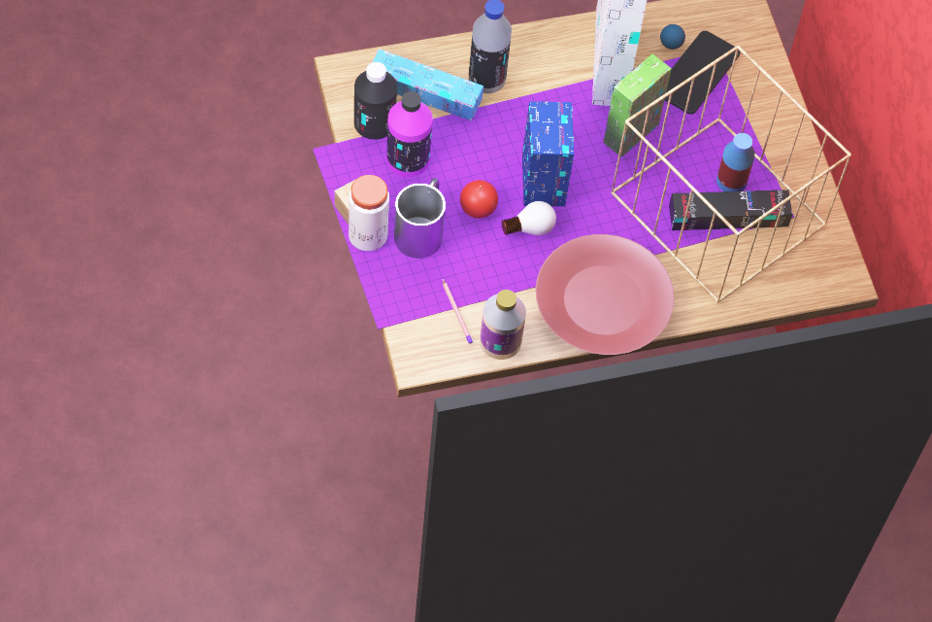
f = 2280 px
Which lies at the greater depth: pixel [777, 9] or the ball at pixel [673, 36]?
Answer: pixel [777, 9]
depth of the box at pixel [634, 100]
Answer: 11.6 ft
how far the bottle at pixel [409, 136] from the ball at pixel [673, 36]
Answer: 1.7 ft
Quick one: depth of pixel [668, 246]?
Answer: 11.8 ft
